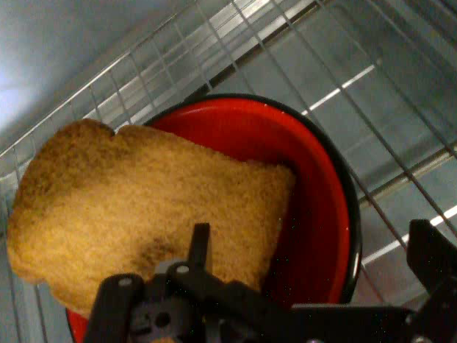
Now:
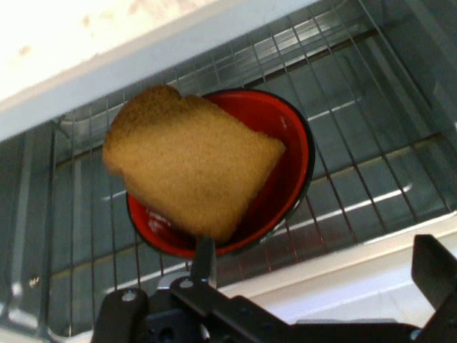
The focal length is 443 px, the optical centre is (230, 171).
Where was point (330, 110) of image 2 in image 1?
[341, 86]
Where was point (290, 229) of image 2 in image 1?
hidden
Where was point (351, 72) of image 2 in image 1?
[357, 26]
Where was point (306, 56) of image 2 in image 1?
[286, 18]
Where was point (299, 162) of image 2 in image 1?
[328, 203]
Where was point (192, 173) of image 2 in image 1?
[159, 253]
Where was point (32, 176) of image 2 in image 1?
out of view
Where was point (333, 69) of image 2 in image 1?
[329, 28]
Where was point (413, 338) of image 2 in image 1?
on the gripper
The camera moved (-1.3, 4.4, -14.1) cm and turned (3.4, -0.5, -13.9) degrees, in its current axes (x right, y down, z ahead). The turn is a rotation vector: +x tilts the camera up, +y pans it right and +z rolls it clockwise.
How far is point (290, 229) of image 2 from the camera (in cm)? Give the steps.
In image 1: hidden, so can't triangulate
Depth by eye ≈ 40.5 cm
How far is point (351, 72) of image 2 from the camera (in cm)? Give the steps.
In image 1: (357, 26)
Lens distortion: small
Corrected for the turn = (357, 26) rotated by (-3.4, 0.5, 13.9) degrees = (387, 88)
Parallax in x = 387 - 351 = 36 px
Pixels from centre = 387 - 230 = 157 px
Depth = (focal length × move right - pixels from centre × move ahead) / parallax = (443 × (-1.3) - 157 × (-14.1)) / 36 = (-575.9 - (-2213.7)) / 36 = 1637.8 / 36 = 45.5 cm
